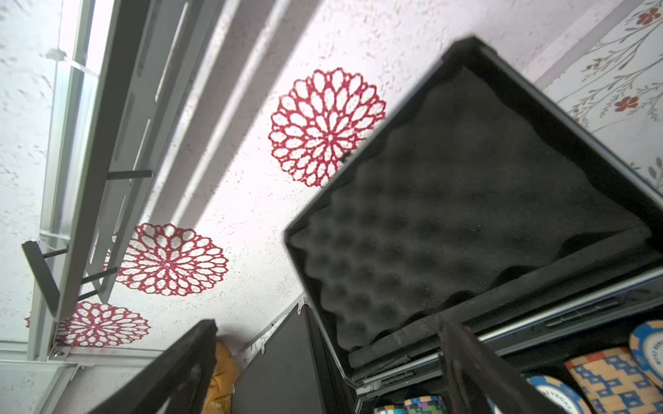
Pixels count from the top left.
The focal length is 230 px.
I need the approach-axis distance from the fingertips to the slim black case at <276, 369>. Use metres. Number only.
0.179

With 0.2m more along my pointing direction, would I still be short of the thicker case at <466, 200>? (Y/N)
N

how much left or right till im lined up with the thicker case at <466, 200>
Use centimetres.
right by 13.2

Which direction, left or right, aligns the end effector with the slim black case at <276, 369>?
left

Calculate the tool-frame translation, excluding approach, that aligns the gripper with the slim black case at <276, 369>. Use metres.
left by 0.095 and down by 0.340

